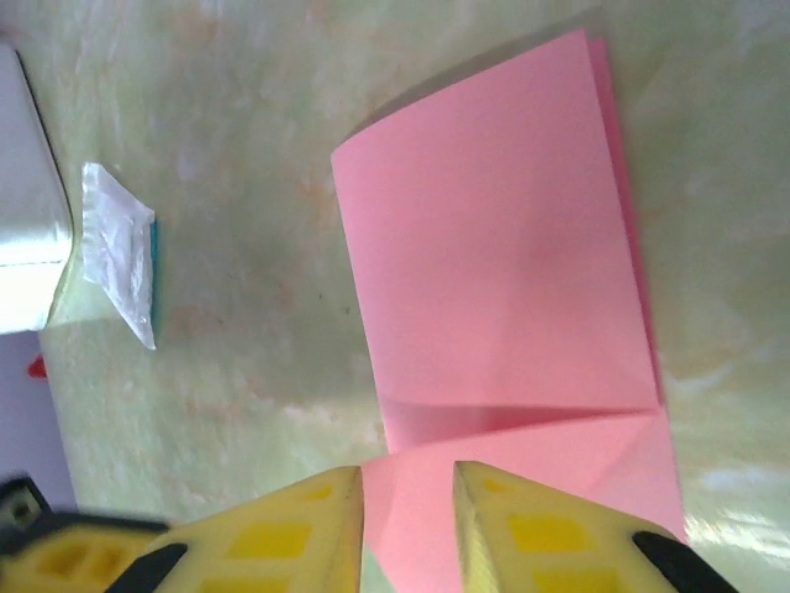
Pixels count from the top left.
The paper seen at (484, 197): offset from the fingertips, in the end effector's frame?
2.4 centimeters right, 3.9 centimeters up, 7.4 centimeters forward
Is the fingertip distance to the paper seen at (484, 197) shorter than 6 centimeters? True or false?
false
